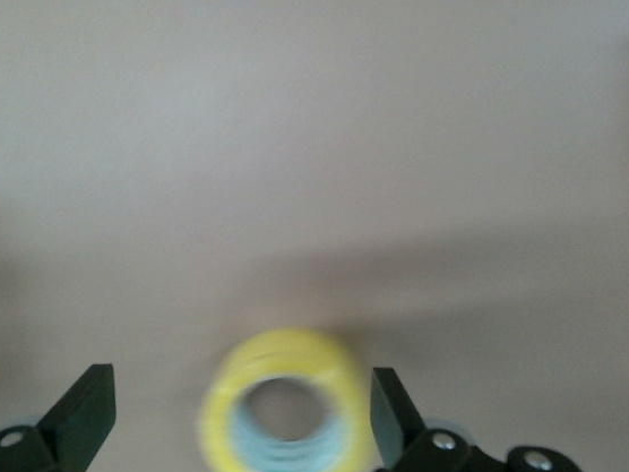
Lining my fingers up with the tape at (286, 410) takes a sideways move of 2.0 centimeters to the right.
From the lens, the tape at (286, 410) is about 33.4 centimeters away.
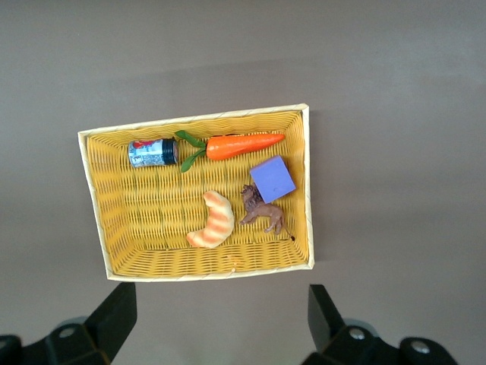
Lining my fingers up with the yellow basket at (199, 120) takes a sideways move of 6.1 centimeters to the left.
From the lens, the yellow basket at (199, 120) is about 48.5 centimeters away.
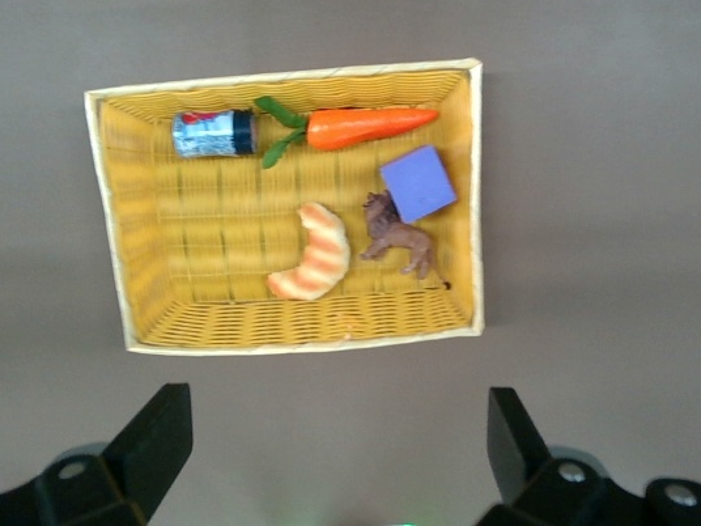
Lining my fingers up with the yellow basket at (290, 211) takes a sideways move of 8.5 centimeters to the left.
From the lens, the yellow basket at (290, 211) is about 58.0 centimeters away.
